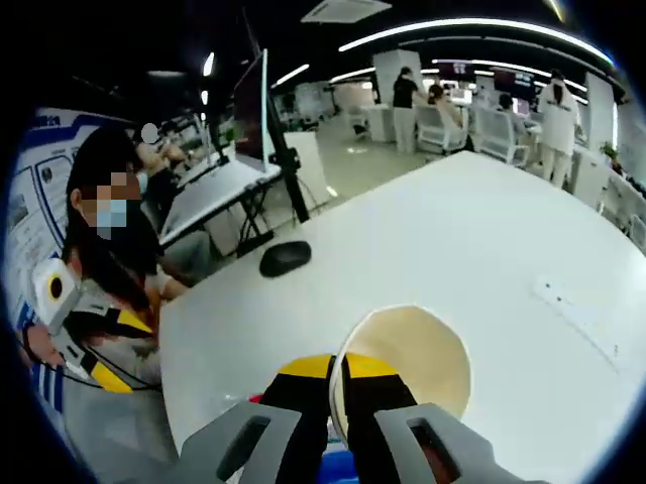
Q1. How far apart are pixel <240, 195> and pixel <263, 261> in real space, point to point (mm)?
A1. 128 mm

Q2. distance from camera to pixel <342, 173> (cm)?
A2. 263.9 cm, roughly.

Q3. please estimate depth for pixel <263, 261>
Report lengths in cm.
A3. Roughly 37.3 cm from the viewpoint.

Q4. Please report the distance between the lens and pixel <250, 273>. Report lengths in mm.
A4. 385 mm or so.

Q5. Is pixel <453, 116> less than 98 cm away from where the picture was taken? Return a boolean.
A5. False

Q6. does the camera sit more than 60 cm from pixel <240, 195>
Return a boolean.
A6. False

